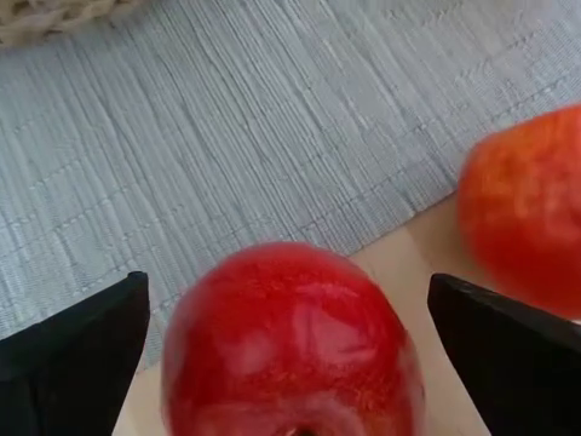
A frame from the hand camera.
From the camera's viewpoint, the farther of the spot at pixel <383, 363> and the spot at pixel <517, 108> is the spot at pixel <517, 108>.
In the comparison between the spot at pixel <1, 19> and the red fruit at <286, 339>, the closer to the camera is the red fruit at <286, 339>.
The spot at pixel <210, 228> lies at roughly 16.5 centimetres from the camera.
